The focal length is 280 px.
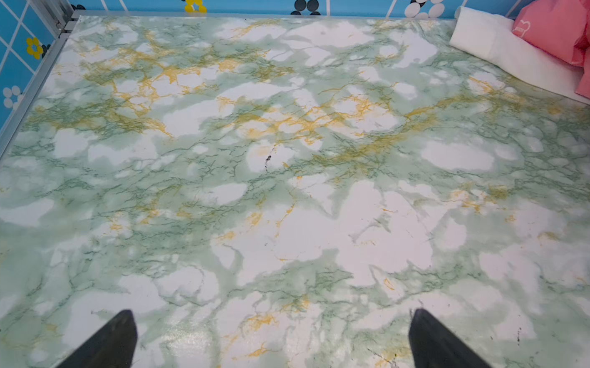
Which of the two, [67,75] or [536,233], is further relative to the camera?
[67,75]

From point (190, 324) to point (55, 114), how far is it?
0.304m

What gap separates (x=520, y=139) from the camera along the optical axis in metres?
0.382

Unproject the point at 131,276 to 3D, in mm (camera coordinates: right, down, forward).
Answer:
(-161, 84, 264)

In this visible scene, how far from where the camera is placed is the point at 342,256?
0.295 m

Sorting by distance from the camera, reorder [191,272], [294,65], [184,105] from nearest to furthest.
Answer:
[191,272], [184,105], [294,65]

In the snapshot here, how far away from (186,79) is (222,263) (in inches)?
9.62

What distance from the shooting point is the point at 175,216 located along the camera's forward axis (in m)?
0.291

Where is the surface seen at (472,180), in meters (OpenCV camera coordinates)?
(0.204, -0.005, 0.349)

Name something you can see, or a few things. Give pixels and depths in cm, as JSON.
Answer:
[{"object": "white cloth", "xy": [494, 45], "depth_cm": 43.8}]

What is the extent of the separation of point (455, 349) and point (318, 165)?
0.263 meters

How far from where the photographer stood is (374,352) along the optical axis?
264 millimetres

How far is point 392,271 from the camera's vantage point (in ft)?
0.966

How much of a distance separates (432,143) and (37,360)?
0.457 meters

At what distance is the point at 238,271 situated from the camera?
0.276 m

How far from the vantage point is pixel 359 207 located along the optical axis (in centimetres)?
31.9

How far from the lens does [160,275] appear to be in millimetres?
267

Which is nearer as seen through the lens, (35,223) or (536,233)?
(35,223)
